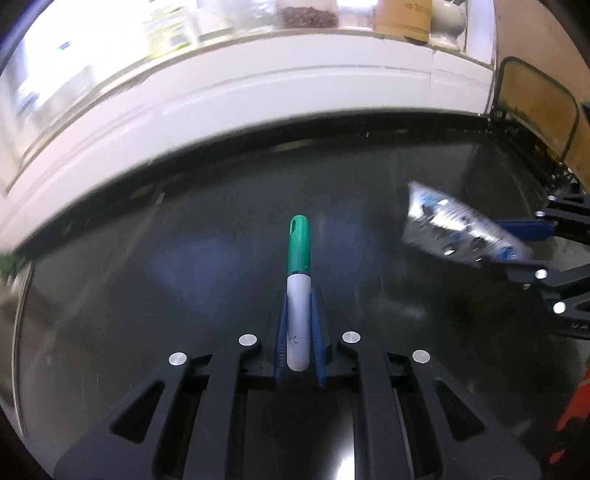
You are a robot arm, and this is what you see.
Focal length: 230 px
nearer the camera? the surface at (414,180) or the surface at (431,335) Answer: the surface at (431,335)
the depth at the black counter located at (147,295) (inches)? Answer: 7.1 in
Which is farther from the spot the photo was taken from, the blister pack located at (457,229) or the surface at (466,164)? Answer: the surface at (466,164)
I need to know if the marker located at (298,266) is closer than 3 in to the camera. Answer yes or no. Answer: no
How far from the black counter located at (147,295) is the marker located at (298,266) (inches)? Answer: 6.3 in
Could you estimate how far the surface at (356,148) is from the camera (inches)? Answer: 11.6 in
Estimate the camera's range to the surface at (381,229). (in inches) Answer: 8.1 in
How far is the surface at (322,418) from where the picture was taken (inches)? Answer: 4.5 in
